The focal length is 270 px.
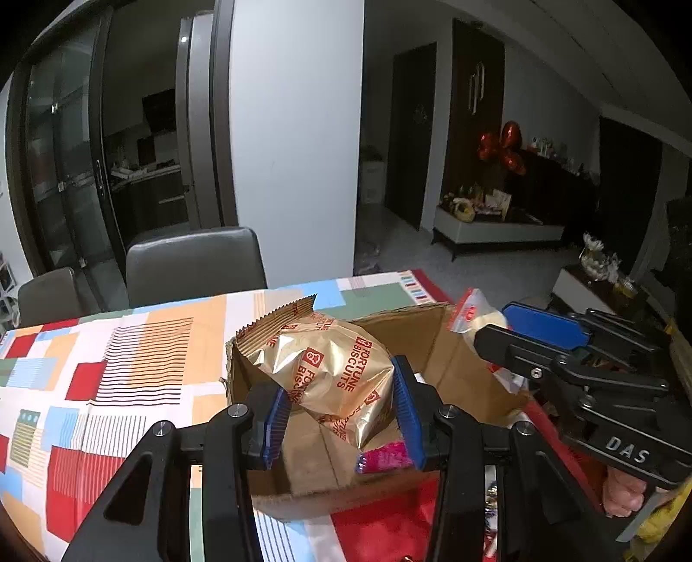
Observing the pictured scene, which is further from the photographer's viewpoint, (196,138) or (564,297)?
(564,297)

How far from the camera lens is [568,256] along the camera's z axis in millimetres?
2622

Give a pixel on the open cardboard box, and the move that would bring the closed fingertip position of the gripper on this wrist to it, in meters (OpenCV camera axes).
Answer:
(437, 341), offset (0.115, 0.023, 0.174)

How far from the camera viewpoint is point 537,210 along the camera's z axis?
242.9 cm

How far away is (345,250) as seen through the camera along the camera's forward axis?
145.4 centimetres

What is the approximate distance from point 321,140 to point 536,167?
254.0cm

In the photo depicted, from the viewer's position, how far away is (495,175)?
2.119 m

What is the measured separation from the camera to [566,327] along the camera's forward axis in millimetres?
110

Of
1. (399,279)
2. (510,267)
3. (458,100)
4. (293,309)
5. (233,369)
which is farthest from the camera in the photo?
(510,267)

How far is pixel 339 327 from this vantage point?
0.370ft

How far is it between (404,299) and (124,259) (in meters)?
1.517

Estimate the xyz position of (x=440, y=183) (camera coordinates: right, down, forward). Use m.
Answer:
(0.916, -1.041, 2.224)

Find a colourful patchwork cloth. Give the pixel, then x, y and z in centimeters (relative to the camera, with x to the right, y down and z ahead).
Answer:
[129, 359], at (-39.2, 12.0, 36.1)

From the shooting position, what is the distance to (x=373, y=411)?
0.293 feet

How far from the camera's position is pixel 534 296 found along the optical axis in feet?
6.025

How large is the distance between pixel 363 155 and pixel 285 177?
2.498 m

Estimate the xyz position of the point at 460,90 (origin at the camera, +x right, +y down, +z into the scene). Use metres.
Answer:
(1.017, -1.761, 1.630)

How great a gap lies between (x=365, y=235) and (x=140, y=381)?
2436 millimetres

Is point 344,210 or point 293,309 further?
point 344,210
